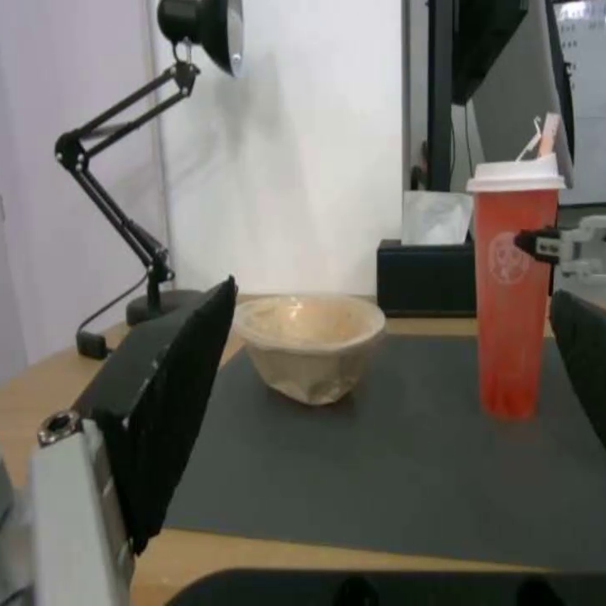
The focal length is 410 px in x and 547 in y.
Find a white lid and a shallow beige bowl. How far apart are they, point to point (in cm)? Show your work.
White lid: at (538, 173), depth: about 36.7 cm
Shallow beige bowl: at (302, 346), depth: about 39.2 cm
Offset across the image: about 24.7 cm
Depth offset = 39.2 - 36.7 = 2.5 cm
Distance = sqrt(offset across the image^2 + depth offset^2) = sqrt(24.7^2 + 2.5^2) = 24.8 cm
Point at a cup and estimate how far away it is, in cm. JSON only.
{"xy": [516, 194], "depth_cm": 36.8}
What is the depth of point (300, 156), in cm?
87.3
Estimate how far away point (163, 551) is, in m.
0.272
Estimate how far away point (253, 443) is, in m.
0.386
